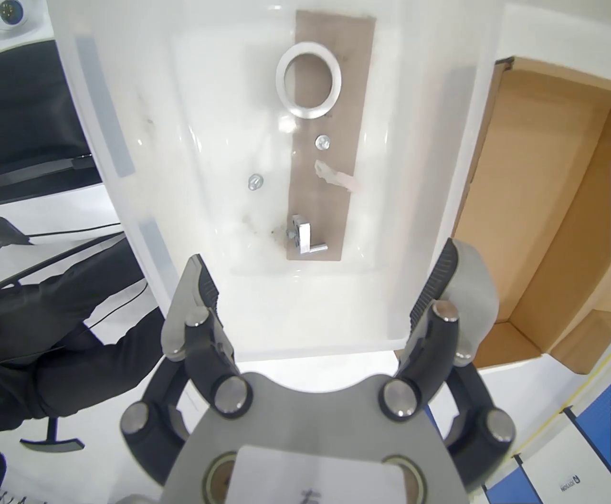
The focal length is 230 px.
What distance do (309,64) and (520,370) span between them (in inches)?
102.55

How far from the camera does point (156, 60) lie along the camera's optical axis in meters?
0.160

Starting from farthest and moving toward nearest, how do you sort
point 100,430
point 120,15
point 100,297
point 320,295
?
point 100,430
point 100,297
point 320,295
point 120,15

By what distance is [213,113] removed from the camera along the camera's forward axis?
18.3 cm

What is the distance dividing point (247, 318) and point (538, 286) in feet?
1.307

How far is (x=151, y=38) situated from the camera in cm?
15.3

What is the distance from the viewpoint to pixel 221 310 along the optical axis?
0.284 m

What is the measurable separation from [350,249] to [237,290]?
144 millimetres

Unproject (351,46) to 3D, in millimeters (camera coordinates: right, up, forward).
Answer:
(28, 149, 173)

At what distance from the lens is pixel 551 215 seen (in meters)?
0.264

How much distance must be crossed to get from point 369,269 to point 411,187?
105 millimetres

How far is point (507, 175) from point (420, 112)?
0.384 feet

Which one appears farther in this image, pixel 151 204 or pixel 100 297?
pixel 100 297

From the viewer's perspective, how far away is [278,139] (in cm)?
19.9

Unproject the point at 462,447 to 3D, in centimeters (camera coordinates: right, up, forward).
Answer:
(4.0, -5.8, 5.8)

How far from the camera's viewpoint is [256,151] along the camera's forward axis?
0.662 feet

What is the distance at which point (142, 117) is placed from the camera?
0.577 feet

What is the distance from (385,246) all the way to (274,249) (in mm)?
127

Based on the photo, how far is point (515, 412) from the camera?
223.2 cm

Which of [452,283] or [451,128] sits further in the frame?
[451,128]

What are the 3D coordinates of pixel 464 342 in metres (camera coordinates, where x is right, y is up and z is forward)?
(0.051, -0.036, 0.077)

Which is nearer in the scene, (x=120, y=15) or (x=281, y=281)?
(x=120, y=15)

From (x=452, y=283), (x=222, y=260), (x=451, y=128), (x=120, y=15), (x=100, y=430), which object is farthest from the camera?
(x=100, y=430)
